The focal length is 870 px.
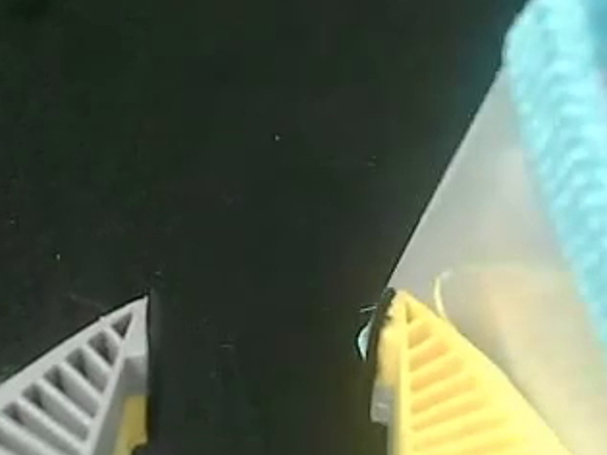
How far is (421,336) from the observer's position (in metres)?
0.130

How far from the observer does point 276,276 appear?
275 mm

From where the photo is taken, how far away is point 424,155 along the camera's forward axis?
294mm

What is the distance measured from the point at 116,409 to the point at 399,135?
0.196m

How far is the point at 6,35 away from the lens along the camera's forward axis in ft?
0.953

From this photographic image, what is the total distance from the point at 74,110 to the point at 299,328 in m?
0.103

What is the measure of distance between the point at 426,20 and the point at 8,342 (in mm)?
178

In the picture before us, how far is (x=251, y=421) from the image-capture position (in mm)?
259

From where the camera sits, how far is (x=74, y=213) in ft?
0.895

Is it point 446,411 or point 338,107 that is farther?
point 338,107

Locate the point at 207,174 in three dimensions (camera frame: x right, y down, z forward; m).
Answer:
(-0.031, -0.017, 0.283)

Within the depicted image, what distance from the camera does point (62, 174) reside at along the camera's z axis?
0.907ft

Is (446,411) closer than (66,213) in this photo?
Yes

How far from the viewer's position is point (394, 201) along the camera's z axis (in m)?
0.288

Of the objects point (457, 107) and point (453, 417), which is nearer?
point (453, 417)

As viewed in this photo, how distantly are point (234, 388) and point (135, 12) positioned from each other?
133mm

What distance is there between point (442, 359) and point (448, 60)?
201mm

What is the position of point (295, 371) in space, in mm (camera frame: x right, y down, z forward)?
(-2, 43, 266)

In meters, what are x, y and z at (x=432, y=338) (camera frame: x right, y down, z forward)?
(0.019, 0.016, 0.129)

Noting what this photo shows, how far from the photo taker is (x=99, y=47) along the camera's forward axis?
293mm

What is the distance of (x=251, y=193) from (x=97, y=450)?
181 mm
